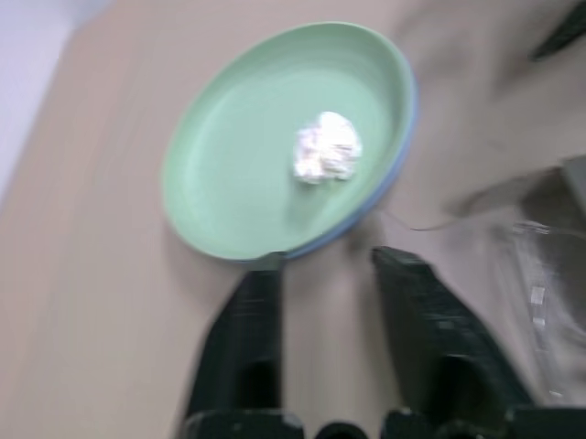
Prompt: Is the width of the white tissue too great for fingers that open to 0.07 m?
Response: No.

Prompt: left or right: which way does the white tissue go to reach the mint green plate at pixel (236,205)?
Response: left

